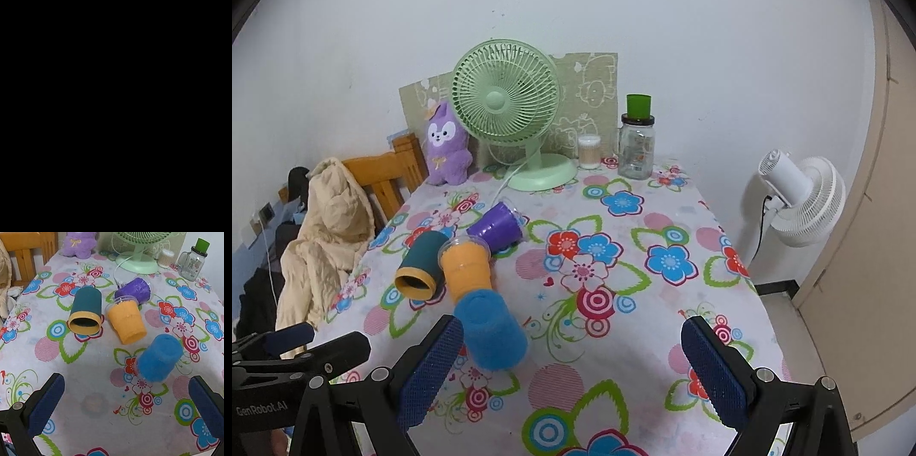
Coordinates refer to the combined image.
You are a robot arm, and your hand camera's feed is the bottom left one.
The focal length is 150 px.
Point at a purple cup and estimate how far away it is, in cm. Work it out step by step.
Location: (135, 289)
Edge pixels: (126, 284), (139, 304)
Span in the image = √((139 - 126)² + (304 - 284)²) = 24 px
Actual span ≈ 6.1 cm
Distance from the camera = focal length · actual span / span in the image = 150 · 6.1 / 24 = 38.1 cm
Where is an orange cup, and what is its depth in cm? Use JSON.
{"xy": [128, 320], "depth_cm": 28.7}
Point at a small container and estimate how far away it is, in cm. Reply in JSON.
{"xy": [166, 258], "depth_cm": 55.9}
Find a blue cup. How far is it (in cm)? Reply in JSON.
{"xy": [158, 361], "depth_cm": 22.5}
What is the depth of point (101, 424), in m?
0.210
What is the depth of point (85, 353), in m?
0.288
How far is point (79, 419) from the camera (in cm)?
20.7
